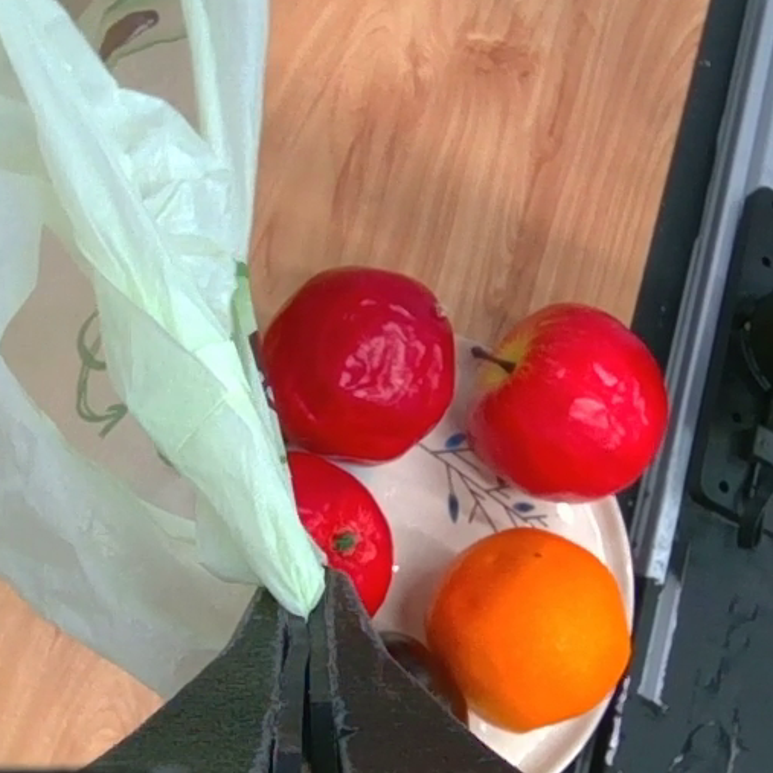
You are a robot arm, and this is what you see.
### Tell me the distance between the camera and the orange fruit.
355 millimetres from the camera.

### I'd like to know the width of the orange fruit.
Probably around 70 millimetres.

